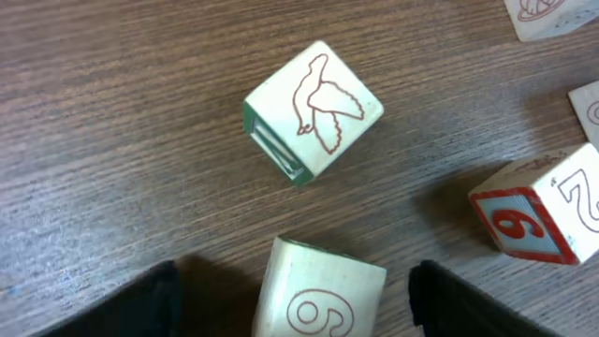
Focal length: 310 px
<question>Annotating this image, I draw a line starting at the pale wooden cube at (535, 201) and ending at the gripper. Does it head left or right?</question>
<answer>left</answer>
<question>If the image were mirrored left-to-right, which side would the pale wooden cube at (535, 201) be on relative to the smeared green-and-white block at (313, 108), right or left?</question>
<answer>left</answer>
